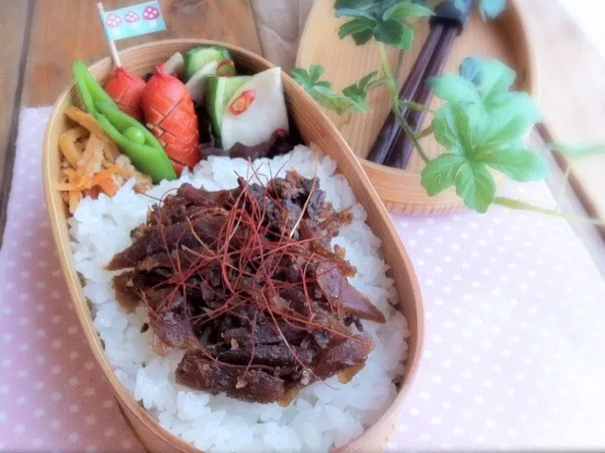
Taking depth into account, the green snap pea at [123, 128] and the dark brown chopstick at [405, 95] are 0.14 m apart.
From the camera's viewpoint, the closer of the plastic clover leaf at [480, 150] and the dark brown chopstick at [405, 95] is the plastic clover leaf.
The real width of the braised beef topping at [247, 288] is roughly 0.09 m.
The plastic clover leaf at [480, 150] is approximately 0.05 m in width.
Going straight from the plastic clover leaf at [480, 150] to the braised beef topping at [247, 288] covers 0.10 m.
In camera coordinates, the braised beef topping at [247, 288] has a depth of 0.33 m.
